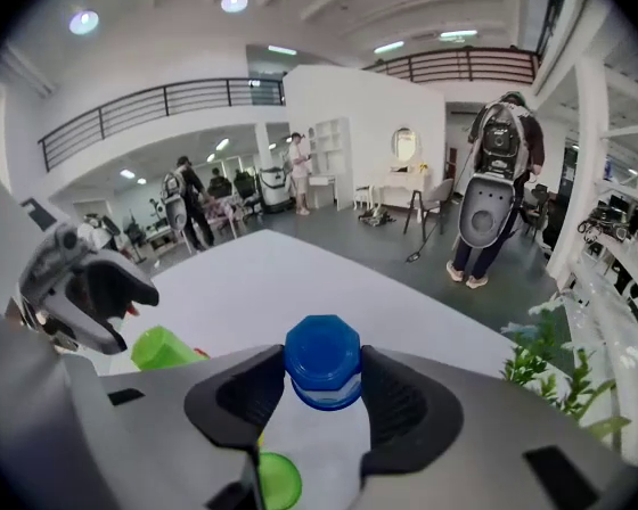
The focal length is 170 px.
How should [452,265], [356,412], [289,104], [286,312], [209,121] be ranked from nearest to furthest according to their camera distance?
[356,412] → [286,312] → [452,265] → [209,121] → [289,104]

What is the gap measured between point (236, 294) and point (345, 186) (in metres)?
3.990

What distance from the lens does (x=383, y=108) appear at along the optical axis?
270.8 centimetres

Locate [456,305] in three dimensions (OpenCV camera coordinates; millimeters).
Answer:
(1124, 409, 1150)

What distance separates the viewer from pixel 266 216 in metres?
4.380

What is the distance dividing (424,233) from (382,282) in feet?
7.165

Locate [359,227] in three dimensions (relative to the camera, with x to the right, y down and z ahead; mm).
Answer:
(688, -479, 2874)

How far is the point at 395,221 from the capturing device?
2883mm

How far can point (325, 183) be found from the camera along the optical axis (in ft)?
11.976

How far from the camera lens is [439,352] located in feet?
0.701

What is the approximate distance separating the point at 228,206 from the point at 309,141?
286.4 centimetres

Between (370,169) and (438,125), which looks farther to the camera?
(370,169)

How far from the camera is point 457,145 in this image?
11.680ft

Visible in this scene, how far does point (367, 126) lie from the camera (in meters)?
3.099

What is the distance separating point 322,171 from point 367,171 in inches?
47.16

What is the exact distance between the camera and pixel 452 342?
0.221 metres

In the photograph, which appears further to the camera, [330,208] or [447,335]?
[330,208]
